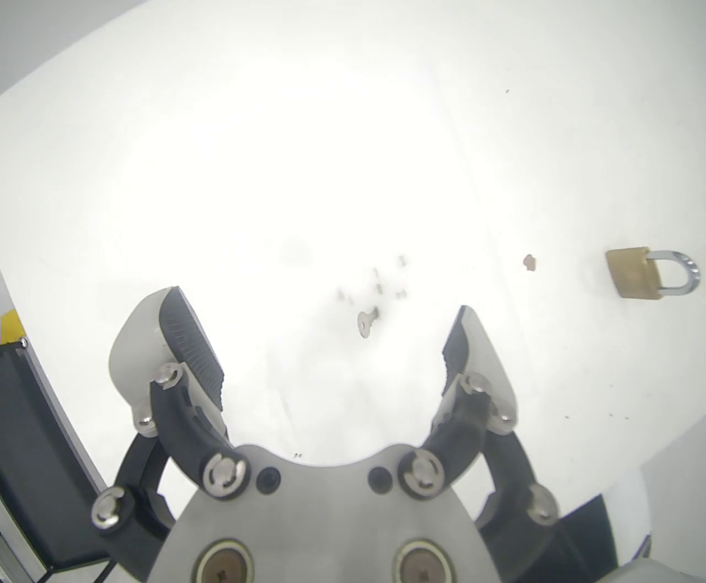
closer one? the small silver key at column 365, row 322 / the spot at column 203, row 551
the spot at column 203, row 551
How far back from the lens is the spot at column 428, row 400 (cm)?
21.9 cm
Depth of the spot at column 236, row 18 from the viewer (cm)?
20.1 cm
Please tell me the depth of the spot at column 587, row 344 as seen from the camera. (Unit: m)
0.222 m
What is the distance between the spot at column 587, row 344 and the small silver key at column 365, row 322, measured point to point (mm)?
202 mm
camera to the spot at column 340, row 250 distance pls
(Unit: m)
0.209 m
